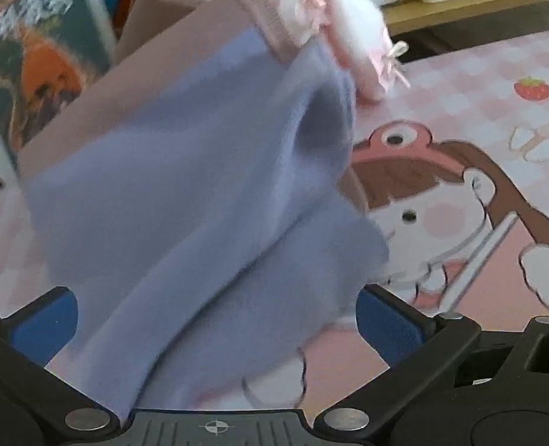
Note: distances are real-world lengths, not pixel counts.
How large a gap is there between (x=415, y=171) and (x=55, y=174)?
25.2 cm

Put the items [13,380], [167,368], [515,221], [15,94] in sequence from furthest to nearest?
[15,94] → [515,221] → [167,368] → [13,380]

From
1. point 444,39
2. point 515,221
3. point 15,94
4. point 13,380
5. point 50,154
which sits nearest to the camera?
point 13,380

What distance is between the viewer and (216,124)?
279mm

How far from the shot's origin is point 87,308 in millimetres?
248

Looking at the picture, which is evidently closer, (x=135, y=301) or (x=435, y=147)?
(x=135, y=301)

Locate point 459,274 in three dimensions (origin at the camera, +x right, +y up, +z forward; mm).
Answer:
(104, -30, 232)

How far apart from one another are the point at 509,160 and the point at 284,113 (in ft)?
0.63

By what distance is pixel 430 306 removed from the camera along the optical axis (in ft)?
0.73

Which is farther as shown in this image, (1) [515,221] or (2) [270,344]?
(1) [515,221]

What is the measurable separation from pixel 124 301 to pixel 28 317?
11.2 centimetres

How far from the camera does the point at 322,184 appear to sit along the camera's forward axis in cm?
23.4

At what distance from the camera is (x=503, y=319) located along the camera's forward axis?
8.00 inches

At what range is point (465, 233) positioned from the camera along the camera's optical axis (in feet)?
0.82

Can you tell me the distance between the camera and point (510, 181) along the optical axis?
0.27 metres

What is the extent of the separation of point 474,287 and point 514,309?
2.7 cm

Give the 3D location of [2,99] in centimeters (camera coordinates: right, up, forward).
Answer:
(-28.6, 12.8, 39.0)

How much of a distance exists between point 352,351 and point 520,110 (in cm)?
24.6

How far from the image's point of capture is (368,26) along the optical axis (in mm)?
339

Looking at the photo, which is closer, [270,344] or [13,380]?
[13,380]

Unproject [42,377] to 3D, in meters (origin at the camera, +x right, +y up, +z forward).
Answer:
(-0.041, -0.029, 0.068)

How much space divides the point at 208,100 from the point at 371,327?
0.668 ft

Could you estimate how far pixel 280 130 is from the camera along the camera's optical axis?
0.18 m
